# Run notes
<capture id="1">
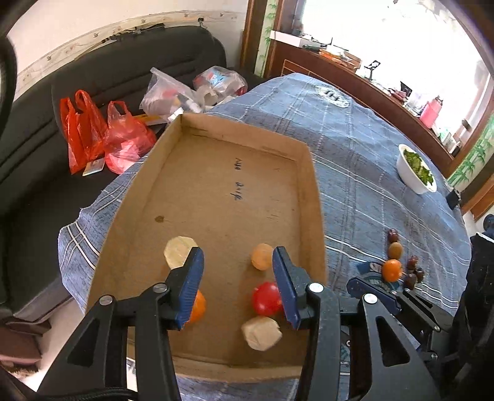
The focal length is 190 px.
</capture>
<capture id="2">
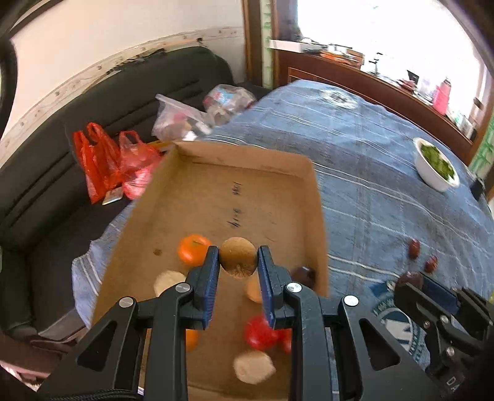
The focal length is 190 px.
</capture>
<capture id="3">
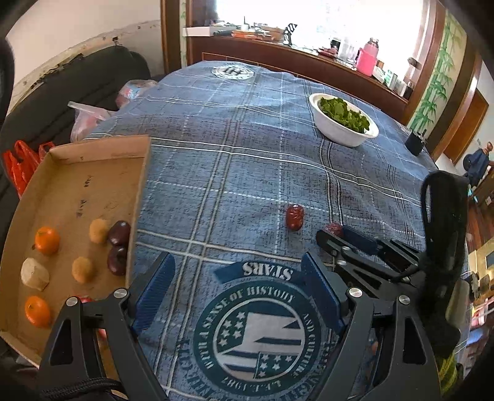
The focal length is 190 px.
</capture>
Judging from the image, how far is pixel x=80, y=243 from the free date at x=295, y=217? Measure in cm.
They're about 24.5 centimeters apart.

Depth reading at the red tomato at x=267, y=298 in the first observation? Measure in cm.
That's 14.8 centimeters.

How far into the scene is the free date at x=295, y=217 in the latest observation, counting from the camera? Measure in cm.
Maybe 19.5 centimeters.

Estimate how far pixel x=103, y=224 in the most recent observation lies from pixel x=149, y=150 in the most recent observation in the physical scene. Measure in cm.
10.9 centimeters

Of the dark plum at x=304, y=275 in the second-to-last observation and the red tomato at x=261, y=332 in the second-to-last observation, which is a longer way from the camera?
The dark plum, by depth.

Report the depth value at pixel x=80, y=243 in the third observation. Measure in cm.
Depth: 15.8 centimeters.

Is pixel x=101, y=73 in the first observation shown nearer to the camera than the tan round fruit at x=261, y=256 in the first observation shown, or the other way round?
It looks like the tan round fruit at x=261, y=256 in the first observation shown is nearer.

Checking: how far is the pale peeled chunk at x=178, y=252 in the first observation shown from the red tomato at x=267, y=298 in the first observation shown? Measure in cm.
I'd say 8.6 centimeters.

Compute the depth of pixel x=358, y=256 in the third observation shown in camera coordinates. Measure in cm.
12.4 centimeters from the camera.

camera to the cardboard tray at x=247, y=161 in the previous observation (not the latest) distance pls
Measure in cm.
I'd estimate 27.3 centimeters.

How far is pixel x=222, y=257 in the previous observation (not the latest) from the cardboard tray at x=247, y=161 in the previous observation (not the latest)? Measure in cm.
The distance is about 18.7 centimeters.

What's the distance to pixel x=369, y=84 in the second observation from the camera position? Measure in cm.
Looks like 56.5 centimeters.

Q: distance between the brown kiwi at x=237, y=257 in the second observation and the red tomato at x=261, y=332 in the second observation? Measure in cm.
About 7.6 centimeters apart.

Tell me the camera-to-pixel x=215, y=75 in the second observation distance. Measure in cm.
Pixel x=215, y=75 in the second observation sits about 97.4 centimeters away.

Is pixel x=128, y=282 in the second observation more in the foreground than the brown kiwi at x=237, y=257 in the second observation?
Nope

